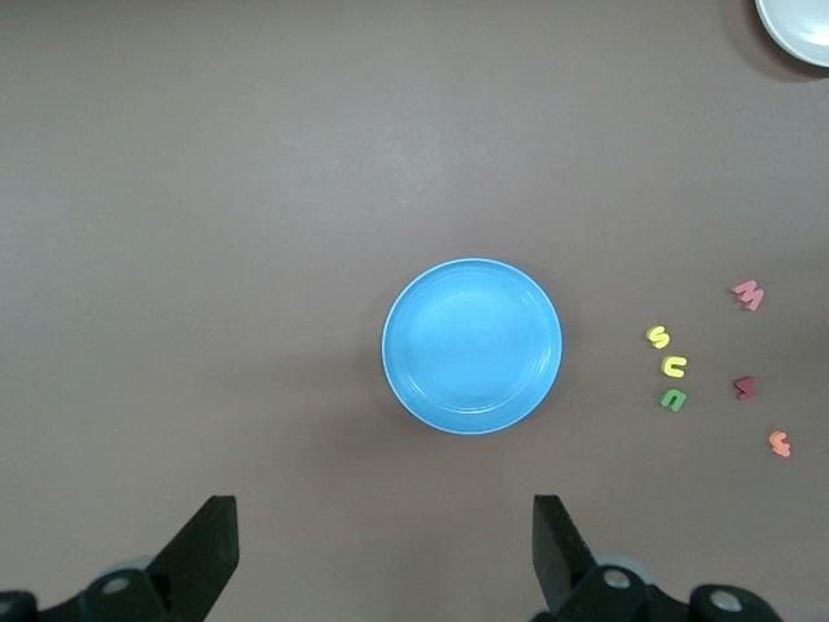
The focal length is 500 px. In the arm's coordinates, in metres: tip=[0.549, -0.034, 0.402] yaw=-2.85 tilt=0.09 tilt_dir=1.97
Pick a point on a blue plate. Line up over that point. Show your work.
Blue plate: pixel (473, 329)
Going straight down, the gripper lands at: (405, 310)
Gap right in the image: about 0.075 m
Gap up in the image: about -0.025 m
Image right, in the arm's axes = (cos(yaw), sin(yaw)) = (cos(-2.85), sin(-2.85)) = (-0.958, -0.287)
Image up, in the arm's axes = (-sin(yaw), cos(yaw)) = (0.287, -0.958)
Move = gap right * image right + gap up * image up = 0.075 * (-0.958, -0.287) + (-0.025) * (0.287, -0.958) = (-0.079, 0.002) m
Target = tip + move = (0.549, -0.034) + (-0.079, 0.002) = (0.470, -0.032) m
Length of the move = sqrt((-0.079)^2 + 0.002^2) = 0.079 m
Lined up before moving (within 0.02 m)? 0.079 >= 0.02, so no
